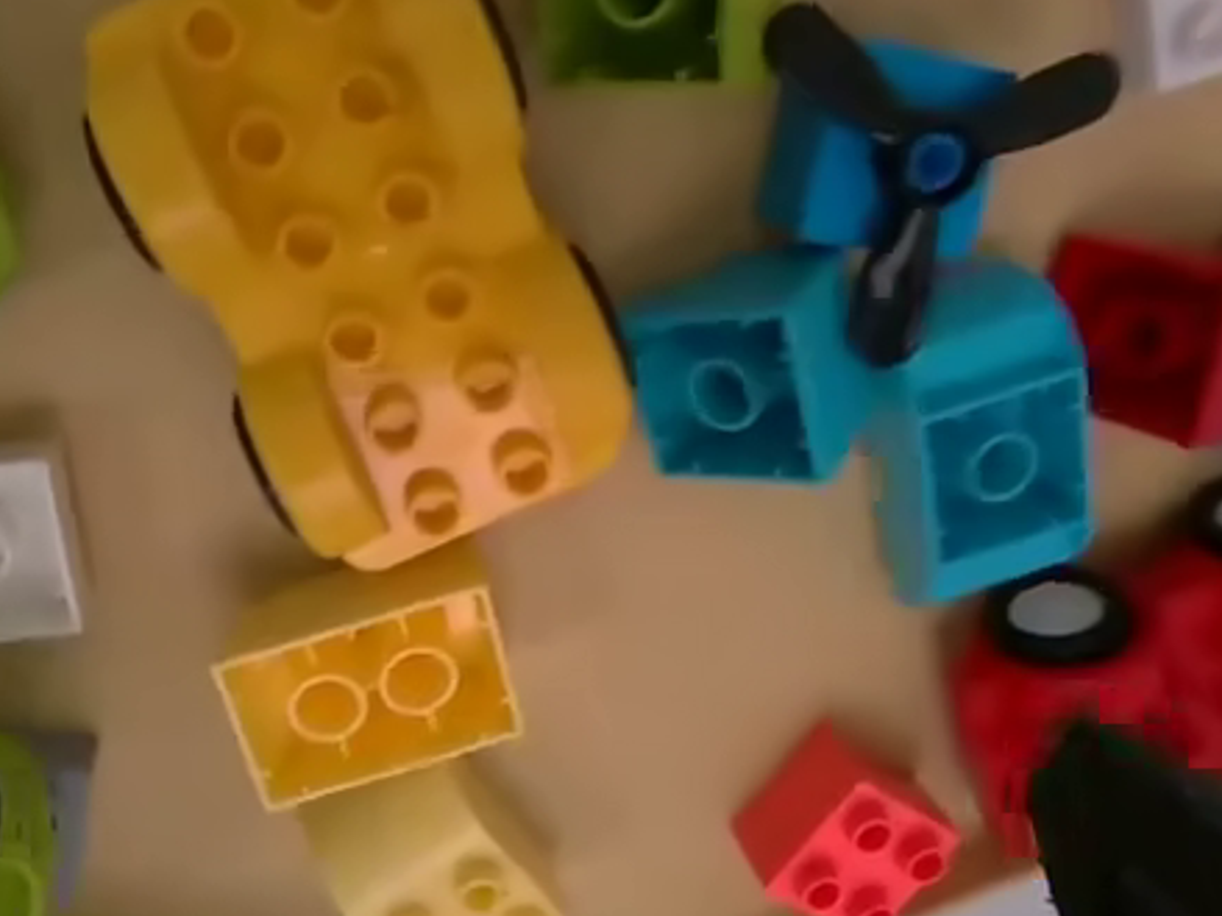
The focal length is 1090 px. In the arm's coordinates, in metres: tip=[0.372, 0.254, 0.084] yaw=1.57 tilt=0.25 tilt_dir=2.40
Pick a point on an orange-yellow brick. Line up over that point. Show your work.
Orange-yellow brick: at (371, 683)
Where the gripper would land: (416, 461)
Offset right in the picture ≈ -0.009 m
Offset up in the picture ≈ -0.042 m
Picture right, in the arm's axes = (cos(yaw), sin(yaw)) = (cos(1.57), sin(1.57)) = (0.001, 1.000)
Picture up, in the arm's axes = (-sin(yaw), cos(yaw)) = (-1.000, 0.001)
Move = offset right × picture right + offset up × picture up = -0.009 × (0.001, 1.000) + (-0.042) × (-1.000, 0.001) = (0.042, -0.009) m
Goal = tip + move = (0.372, 0.254) + (0.042, -0.009) = (0.414, 0.245) m
Length of the move = √(0.042² + (-0.009)²) = 0.043 m
Already lined up (within 0.02 m)? 0.043 ≥ 0.02, so no
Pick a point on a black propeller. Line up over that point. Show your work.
Black propeller: at (906, 160)
Where the gripper would land: (416, 461)
Offset right in the picture ≈ 0.077 m
Offset up in the picture ≈ 0.045 m
Picture right, in the arm's axes = (cos(yaw), sin(yaw)) = (cos(1.57), sin(1.57)) = (0.001, 1.000)
Picture up, in the arm's axes = (-sin(yaw), cos(yaw)) = (-1.000, 0.001)
Move = offset right × picture right + offset up × picture up = 0.077 × (0.001, 1.000) + 0.045 × (-1.000, 0.001) = (-0.045, 0.077) m
Goal = tip + move = (0.372, 0.254) + (-0.045, 0.077) = (0.327, 0.331) m
Length of the move = √((-0.045)² + 0.077²) = 0.089 m
Already lined up (within 0.02 m)? 0.089 ≥ 0.02, so no
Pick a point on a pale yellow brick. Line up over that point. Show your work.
Pale yellow brick: at (435, 883)
Where the gripper would land: (416, 461)
Offset right in the picture ≈ 0.002 m
Offset up in the picture ≈ -0.091 m
Picture right, in the arm's axes = (cos(yaw), sin(yaw)) = (cos(1.57), sin(1.57)) = (0.001, 1.000)
Picture up, in the arm's axes = (-sin(yaw), cos(yaw)) = (-1.000, 0.001)
Move = offset right × picture right + offset up × picture up = 0.002 × (0.001, 1.000) + (-0.091) × (-1.000, 0.001) = (0.091, 0.002) m
Goal = tip + move = (0.372, 0.254) + (0.091, 0.002) = (0.463, 0.256) m
Length of the move = √(0.091² + 0.002²) = 0.091 m
Already lined up (within 0.02 m)? 0.091 ≥ 0.02, so no
